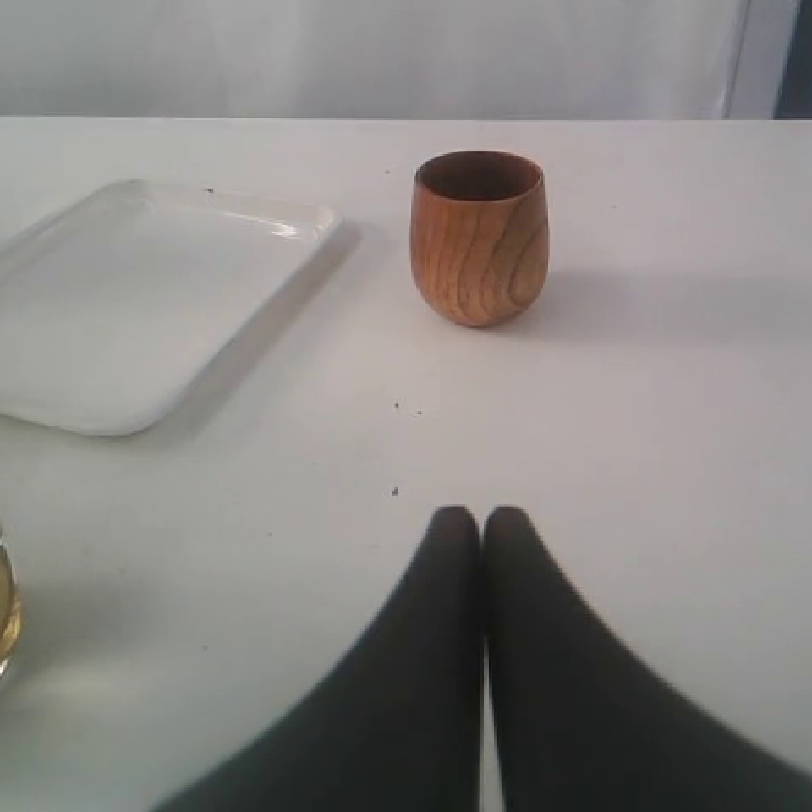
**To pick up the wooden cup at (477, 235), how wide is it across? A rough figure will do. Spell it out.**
Seven centimetres.

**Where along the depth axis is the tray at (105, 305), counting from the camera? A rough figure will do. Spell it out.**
Forty-seven centimetres.

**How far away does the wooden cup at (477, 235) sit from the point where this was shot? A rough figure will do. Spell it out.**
Forty-one centimetres.

